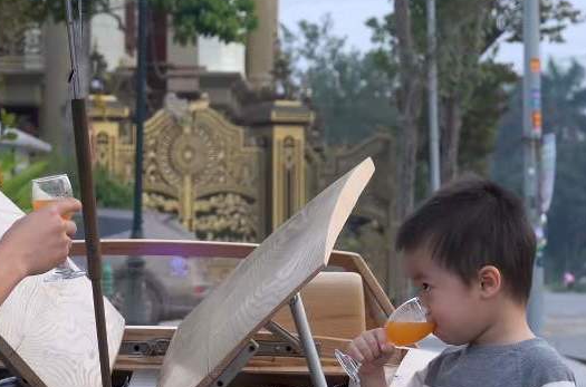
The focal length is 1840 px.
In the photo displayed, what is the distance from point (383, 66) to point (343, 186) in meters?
38.6

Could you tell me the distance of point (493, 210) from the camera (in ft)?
13.1

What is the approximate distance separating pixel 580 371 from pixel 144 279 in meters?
4.72

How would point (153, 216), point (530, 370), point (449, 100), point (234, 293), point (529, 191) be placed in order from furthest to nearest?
point (449, 100), point (153, 216), point (529, 191), point (234, 293), point (530, 370)

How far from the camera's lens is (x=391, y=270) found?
33504 millimetres

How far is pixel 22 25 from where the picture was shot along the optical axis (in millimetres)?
30947

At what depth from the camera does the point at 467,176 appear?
13.5 ft

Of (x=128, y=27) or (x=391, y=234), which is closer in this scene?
(x=391, y=234)

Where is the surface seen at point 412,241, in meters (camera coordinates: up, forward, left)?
(-0.10, 4.03, -0.26)

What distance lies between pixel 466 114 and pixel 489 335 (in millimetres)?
45120

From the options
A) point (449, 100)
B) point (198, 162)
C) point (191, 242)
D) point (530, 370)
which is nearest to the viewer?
point (530, 370)

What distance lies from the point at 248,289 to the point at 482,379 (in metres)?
0.90

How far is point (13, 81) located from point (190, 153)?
10062 mm

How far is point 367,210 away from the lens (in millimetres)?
34937

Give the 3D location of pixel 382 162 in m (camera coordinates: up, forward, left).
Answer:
(0.59, 35.24, -1.70)

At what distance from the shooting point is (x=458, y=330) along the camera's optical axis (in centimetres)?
396

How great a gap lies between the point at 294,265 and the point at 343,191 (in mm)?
308

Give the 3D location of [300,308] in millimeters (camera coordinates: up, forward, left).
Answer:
(-323, 5177, -22)

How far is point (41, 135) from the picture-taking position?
40397 mm

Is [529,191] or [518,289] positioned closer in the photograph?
[518,289]

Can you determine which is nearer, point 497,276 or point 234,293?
point 497,276

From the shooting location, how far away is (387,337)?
391 centimetres

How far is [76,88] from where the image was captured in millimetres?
4386
